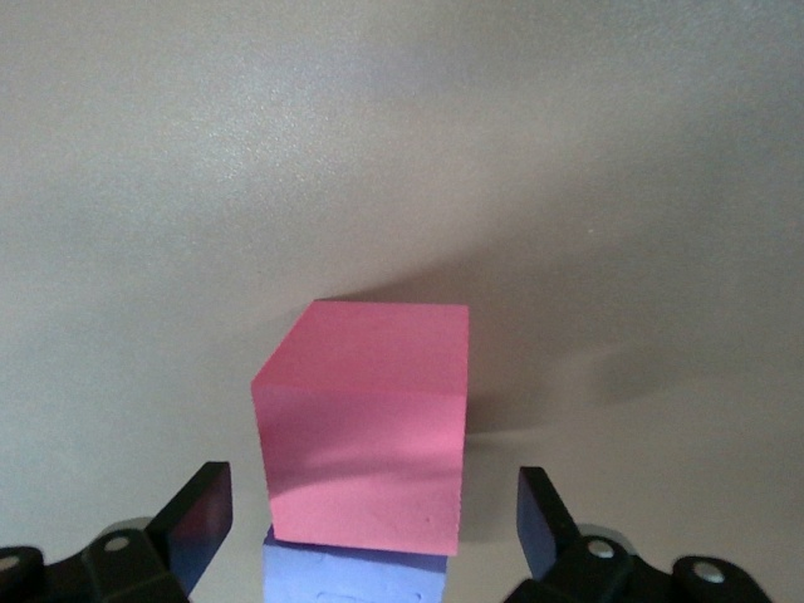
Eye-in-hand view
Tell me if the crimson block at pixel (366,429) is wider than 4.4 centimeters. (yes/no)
Yes.
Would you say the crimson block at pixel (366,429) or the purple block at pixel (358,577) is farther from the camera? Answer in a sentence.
Of the two, the crimson block at pixel (366,429) and the purple block at pixel (358,577), the farther is the purple block.
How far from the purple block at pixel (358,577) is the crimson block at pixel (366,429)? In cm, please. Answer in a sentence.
The real-world distance between the crimson block at pixel (366,429) and the purple block at pixel (358,577) is approximately 6.2 centimeters.
